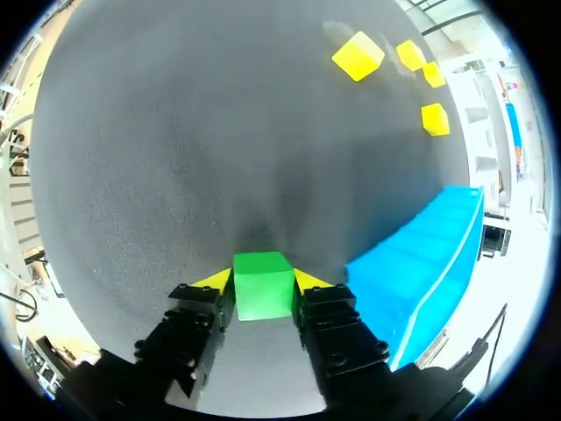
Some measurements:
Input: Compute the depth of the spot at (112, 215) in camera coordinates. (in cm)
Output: 8.8
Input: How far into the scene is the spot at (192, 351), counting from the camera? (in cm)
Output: 4.6
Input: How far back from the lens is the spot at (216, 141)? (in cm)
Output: 9.9
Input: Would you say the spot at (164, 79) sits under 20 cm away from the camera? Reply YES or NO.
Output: YES.
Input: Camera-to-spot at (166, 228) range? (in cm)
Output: 9.8
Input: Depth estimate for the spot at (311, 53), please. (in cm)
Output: 10.5
